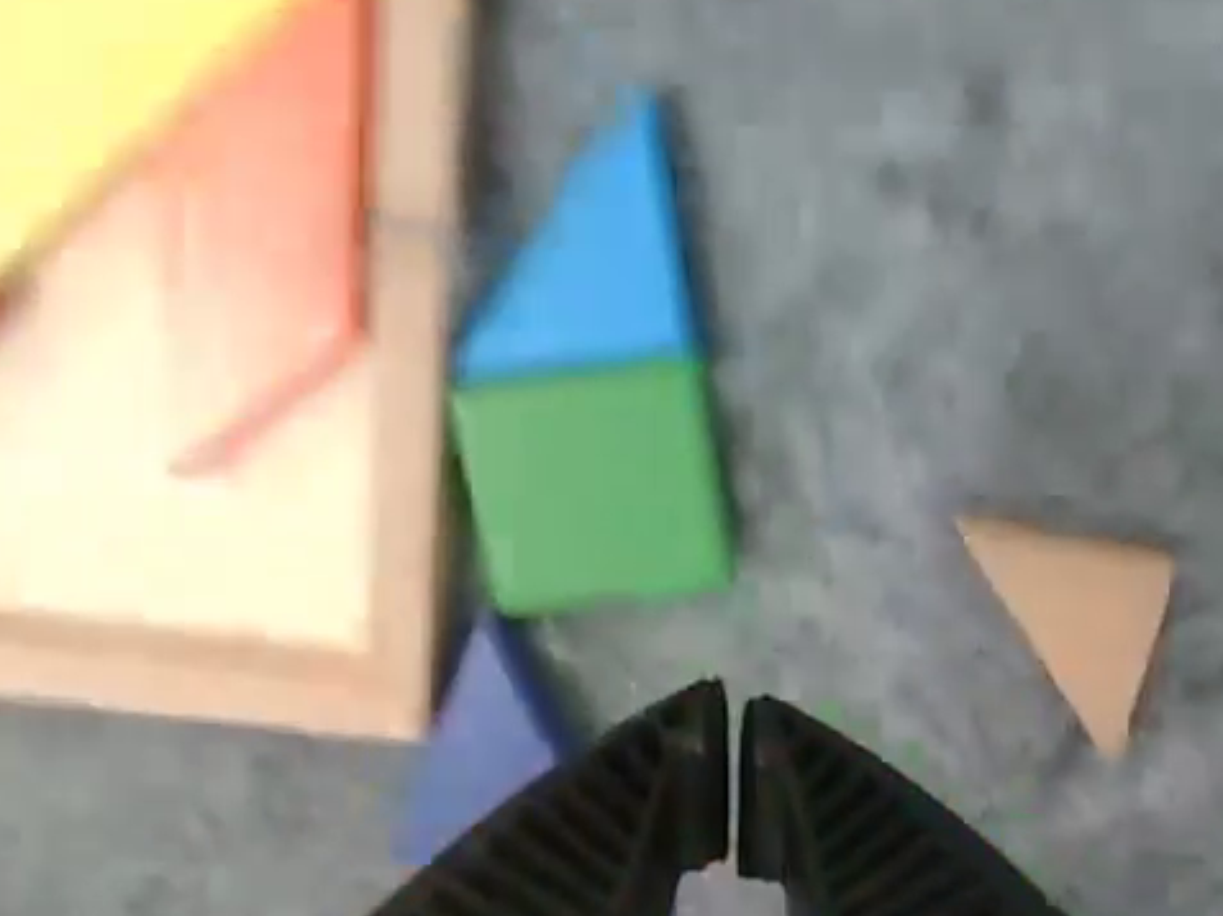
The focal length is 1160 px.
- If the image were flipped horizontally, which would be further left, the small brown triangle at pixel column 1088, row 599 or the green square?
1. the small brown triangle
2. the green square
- 1. the small brown triangle
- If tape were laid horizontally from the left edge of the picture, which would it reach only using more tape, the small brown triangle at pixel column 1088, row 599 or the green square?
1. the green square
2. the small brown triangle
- 2. the small brown triangle
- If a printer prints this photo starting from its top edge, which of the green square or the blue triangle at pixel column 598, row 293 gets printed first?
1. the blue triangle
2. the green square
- 1. the blue triangle
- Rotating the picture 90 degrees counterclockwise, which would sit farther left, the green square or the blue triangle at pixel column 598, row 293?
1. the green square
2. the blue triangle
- 2. the blue triangle
